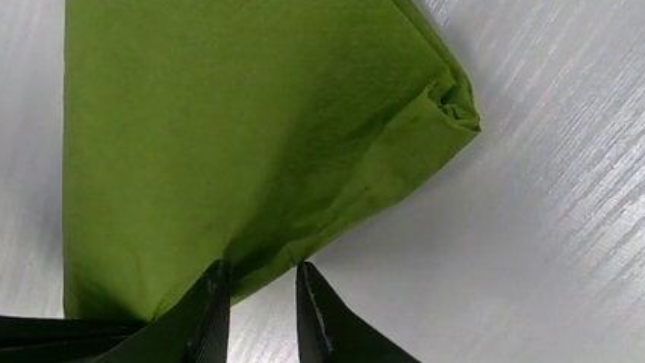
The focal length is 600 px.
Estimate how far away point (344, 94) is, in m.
0.129
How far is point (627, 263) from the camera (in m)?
0.128
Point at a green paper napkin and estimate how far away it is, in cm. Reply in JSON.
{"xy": [262, 93], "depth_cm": 13.5}
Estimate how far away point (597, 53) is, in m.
0.117
